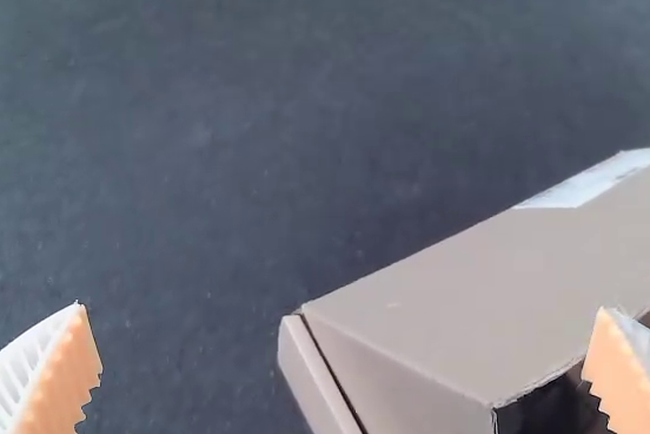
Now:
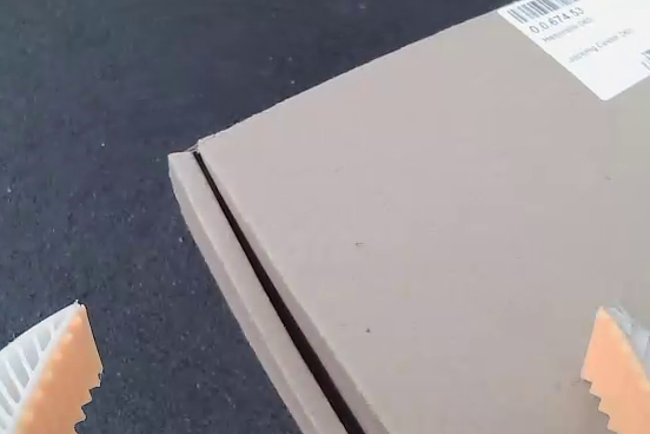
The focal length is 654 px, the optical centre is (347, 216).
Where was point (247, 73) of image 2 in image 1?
[324, 244]
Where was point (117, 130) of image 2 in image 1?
[217, 284]
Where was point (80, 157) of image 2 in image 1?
[186, 303]
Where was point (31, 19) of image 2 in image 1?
[138, 180]
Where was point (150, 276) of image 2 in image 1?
[243, 401]
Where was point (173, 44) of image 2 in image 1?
[263, 215]
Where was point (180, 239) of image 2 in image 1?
[268, 374]
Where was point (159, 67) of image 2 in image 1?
[252, 234]
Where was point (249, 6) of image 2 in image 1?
[324, 186]
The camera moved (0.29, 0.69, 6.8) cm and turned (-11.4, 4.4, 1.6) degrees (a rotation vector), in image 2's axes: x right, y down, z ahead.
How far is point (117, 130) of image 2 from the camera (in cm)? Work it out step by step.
Match in image 1: (217, 284)
Lens distortion: too large to triangulate
Depth by eye ≈ 23.9 cm
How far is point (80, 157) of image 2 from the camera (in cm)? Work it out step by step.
Match in image 1: (186, 303)
Lens distortion: too large to triangulate
Depth by eye ≈ 23.4 cm
